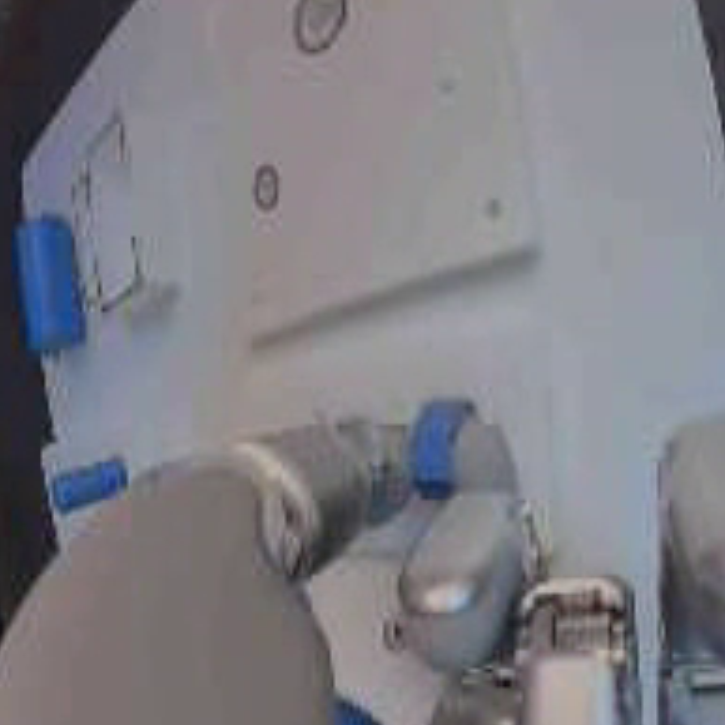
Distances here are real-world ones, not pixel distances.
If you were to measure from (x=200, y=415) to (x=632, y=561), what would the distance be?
6.87 inches

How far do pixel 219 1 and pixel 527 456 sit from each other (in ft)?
0.614

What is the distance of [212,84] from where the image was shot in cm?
20.3

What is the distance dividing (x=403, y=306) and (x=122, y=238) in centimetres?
13.5

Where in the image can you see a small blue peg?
(445, 441)

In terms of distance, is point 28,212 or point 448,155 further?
point 28,212

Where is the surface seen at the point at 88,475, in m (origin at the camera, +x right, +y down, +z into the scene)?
(-0.133, 0.038, 0.229)

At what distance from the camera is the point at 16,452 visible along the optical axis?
0.398 meters

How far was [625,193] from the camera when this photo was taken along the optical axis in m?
0.125

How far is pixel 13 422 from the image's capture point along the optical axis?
398mm

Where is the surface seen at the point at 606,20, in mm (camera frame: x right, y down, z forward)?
(63, -78, 125)

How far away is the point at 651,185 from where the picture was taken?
121 mm

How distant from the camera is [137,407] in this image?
0.250 m

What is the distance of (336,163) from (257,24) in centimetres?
6.4

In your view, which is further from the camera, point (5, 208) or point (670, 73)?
point (5, 208)

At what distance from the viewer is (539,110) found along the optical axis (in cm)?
13.6

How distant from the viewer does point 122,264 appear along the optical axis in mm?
218
